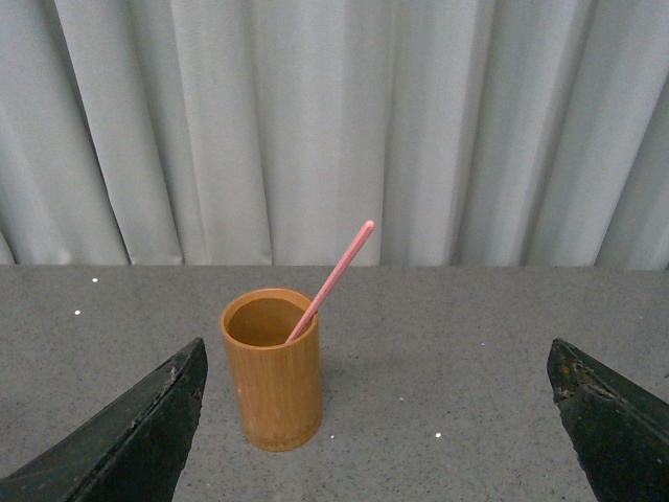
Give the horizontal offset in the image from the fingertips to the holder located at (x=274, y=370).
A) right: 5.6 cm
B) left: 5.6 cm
B
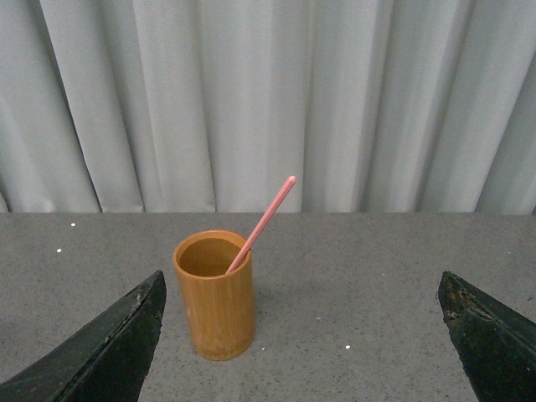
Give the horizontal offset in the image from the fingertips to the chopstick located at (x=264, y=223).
left: 1.3 cm
